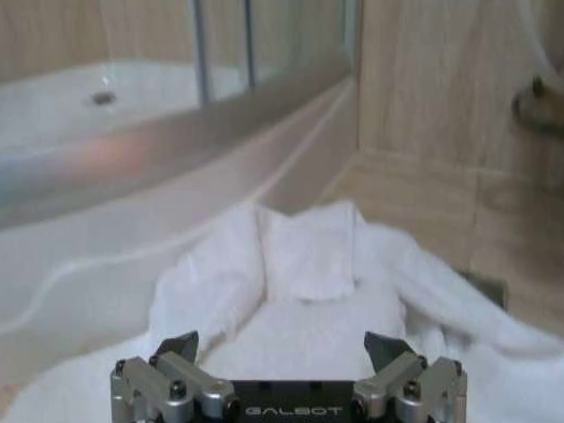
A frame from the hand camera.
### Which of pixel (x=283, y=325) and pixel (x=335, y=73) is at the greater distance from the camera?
pixel (x=335, y=73)

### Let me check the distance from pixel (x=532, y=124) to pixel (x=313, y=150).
approximately 40.0 cm

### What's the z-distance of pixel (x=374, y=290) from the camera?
approximately 40.1 cm

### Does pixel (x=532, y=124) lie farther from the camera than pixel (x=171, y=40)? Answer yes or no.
no

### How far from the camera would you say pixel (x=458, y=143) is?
approximately 74.2 cm

